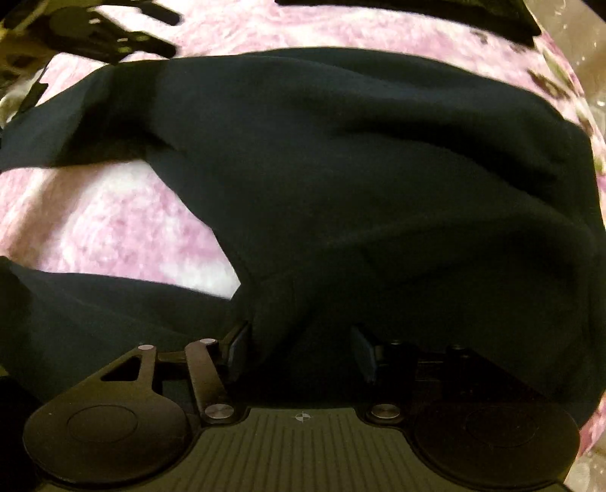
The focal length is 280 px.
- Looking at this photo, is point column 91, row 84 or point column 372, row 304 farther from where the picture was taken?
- point column 91, row 84
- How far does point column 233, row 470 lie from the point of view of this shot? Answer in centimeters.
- 4.2 cm
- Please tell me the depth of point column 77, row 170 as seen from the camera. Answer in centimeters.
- 25.0 cm
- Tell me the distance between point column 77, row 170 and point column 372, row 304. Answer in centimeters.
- 34.9 cm
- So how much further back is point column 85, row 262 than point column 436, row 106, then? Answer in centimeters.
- 7.0 cm
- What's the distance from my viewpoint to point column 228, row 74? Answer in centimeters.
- 17.8 cm
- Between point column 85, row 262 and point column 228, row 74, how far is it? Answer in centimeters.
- 21.9 cm
